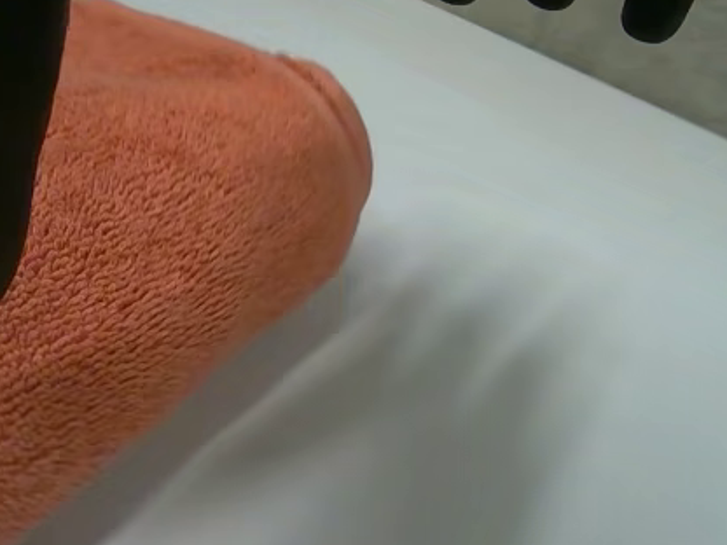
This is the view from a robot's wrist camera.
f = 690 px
**closest to cam between the surface at column 371, row 89 and the surface at column 450, row 320? Use a full sentence.**
Weighing the surface at column 371, row 89 against the surface at column 450, row 320 for camera distance, the nearer is the surface at column 450, row 320.

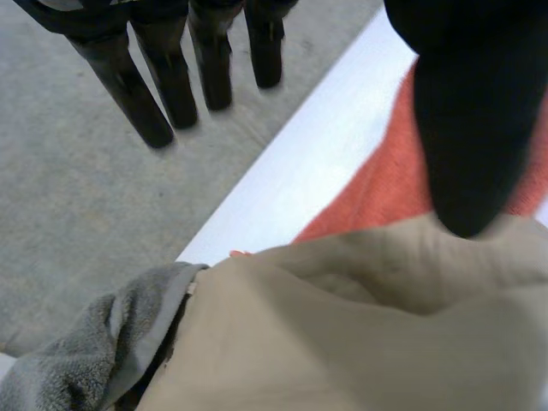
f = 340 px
**closest to cam between the surface at column 295, row 50 and the surface at column 8, row 178? Use a full sentence.**
Weighing the surface at column 295, row 50 against the surface at column 8, row 178 for camera distance, the nearer is the surface at column 8, row 178.

